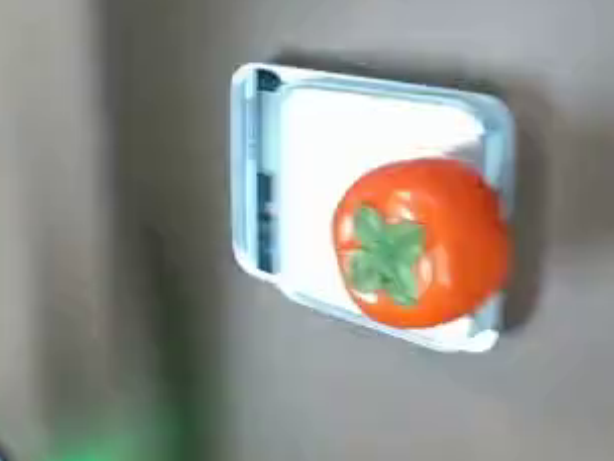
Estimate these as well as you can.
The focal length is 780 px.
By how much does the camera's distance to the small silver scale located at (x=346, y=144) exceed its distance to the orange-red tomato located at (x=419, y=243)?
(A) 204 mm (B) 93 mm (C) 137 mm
(B) 93 mm
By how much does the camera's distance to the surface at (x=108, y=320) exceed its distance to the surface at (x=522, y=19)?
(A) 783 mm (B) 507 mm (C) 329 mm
(C) 329 mm
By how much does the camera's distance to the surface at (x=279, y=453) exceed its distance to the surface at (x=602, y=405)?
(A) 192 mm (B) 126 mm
(A) 192 mm
